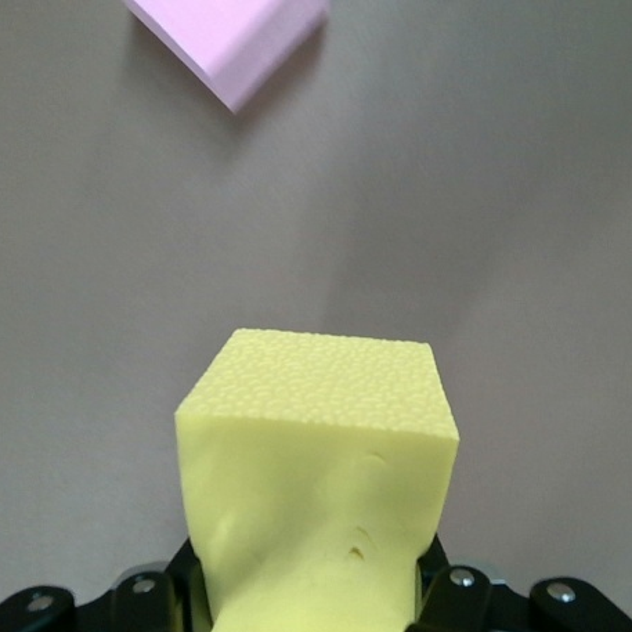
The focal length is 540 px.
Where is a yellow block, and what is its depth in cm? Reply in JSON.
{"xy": [318, 439], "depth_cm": 11.6}
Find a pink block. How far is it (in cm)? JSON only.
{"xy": [233, 42], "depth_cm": 18.9}
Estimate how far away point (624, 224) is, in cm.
26.8
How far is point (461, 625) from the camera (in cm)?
9.4
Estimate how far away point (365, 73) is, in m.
0.246
